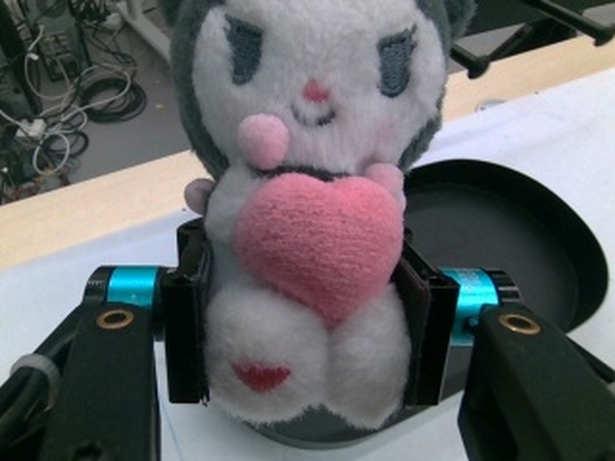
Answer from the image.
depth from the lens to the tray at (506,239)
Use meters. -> Somewhere near 0.332 meters.
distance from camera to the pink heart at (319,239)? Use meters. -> Roughly 0.057 meters from the viewpoint.
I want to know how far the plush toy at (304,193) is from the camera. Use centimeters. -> About 5.9 centimeters.
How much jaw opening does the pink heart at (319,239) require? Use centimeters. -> About 2.3 centimeters.
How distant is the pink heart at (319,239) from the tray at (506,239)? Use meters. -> Straight line: 0.337 meters.
